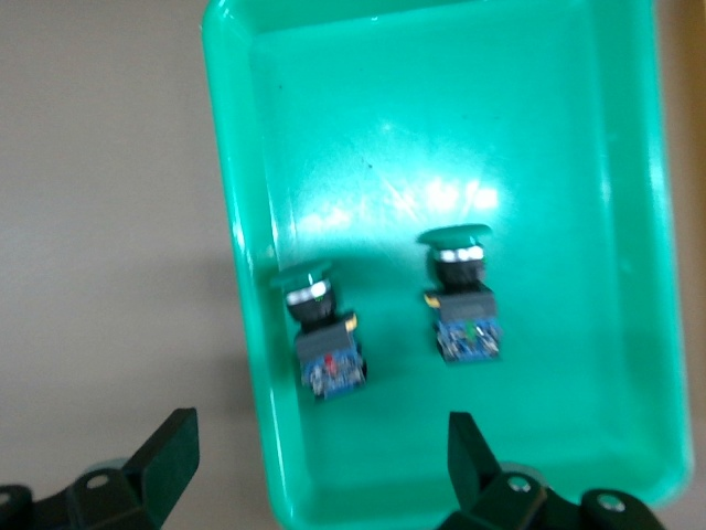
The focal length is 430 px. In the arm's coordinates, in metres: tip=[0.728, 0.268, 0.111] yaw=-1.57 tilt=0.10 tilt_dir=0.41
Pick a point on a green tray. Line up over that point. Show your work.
Green tray: pixel (378, 122)
Going straight down, the gripper lands at: (341, 366)
Gap right in the picture ~ 0.023 m
Gap up in the picture ~ 0.146 m
Picture right, in the arm's axes = (cos(yaw), sin(yaw)) = (cos(-1.57), sin(-1.57)) = (0.001, -1.000)
Picture up, in the arm's axes = (-sin(yaw), cos(yaw)) = (1.000, 0.001)
Move = gap right * picture right + gap up * picture up = 0.023 * (0.001, -1.000) + 0.146 * (1.000, 0.001) = (0.146, -0.023) m
New position = tip + move = (0.728, 0.268) + (0.146, -0.023) = (0.874, 0.245) m
Distance to move = sqrt(0.146**2 + (-0.023)**2) = 0.148 m
Lined up to begin with (within 0.02 m)? 0.148 >= 0.02, so no
